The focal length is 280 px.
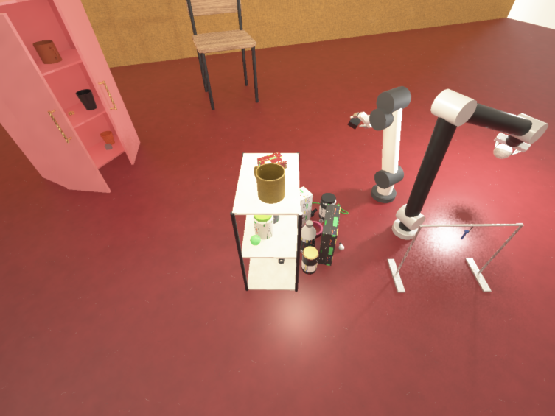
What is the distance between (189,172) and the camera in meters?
1.754

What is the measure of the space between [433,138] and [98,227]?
1.577 m

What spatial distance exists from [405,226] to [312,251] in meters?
0.490

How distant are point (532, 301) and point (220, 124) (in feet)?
6.726

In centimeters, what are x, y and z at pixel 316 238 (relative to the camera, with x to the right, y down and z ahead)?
(18.9, 15.0, 136.7)

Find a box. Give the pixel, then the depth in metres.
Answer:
(329, 234), 1.112 metres

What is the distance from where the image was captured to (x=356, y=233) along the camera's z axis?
4.542 ft

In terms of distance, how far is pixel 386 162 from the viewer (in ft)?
4.606

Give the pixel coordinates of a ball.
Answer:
(502, 152)

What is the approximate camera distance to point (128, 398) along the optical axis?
3.013ft

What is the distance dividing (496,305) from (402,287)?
0.355 meters

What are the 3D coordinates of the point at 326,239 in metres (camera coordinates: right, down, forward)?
(0.198, 0.127, 1.137)

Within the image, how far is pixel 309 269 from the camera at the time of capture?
1.198 metres

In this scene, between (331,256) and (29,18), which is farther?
(29,18)

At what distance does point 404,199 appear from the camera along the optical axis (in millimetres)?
1549

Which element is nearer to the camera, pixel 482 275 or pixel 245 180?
pixel 245 180

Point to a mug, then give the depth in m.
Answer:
(270, 188), 0.831 m

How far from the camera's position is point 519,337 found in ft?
3.377

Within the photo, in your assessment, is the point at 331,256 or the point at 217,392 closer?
the point at 217,392

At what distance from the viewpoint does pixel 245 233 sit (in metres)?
1.091

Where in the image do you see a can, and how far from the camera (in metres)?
[309, 260], 1.148 metres
